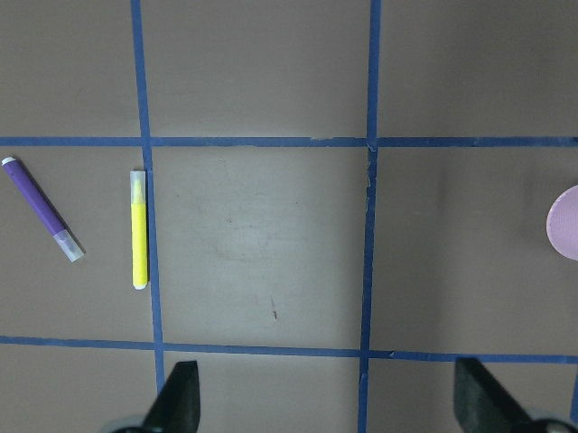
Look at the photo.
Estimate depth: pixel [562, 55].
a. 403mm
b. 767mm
a. 403mm
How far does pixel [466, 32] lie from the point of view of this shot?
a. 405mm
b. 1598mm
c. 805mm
a. 405mm
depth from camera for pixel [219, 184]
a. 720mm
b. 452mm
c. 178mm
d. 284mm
b. 452mm
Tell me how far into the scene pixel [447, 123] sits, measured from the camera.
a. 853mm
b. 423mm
b. 423mm
